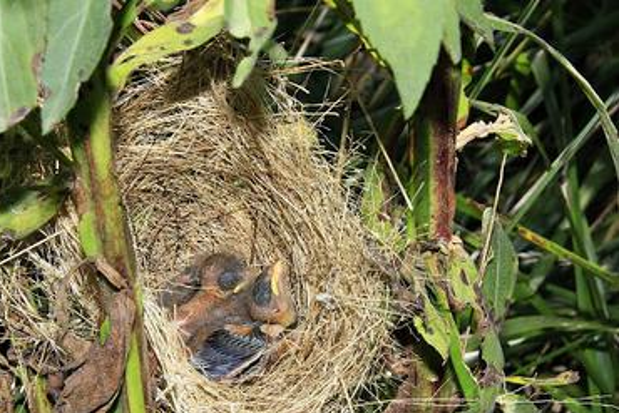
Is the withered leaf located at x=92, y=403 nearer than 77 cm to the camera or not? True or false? True
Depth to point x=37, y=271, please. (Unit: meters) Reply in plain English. Point x=37, y=271 is at a depth of 0.544 m.
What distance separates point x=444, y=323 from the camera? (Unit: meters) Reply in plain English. Point x=444, y=323 sits 0.528 m from the camera.
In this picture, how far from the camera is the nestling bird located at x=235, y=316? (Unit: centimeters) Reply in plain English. From the viewpoint of this photo, the nestling bird located at x=235, y=316 is 68.8 cm away.
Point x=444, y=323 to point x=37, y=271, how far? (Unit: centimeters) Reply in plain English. Measured point to point, point x=444, y=323 and point x=37, y=271 are 12.4 cm apart.
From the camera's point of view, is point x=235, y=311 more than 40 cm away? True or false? True
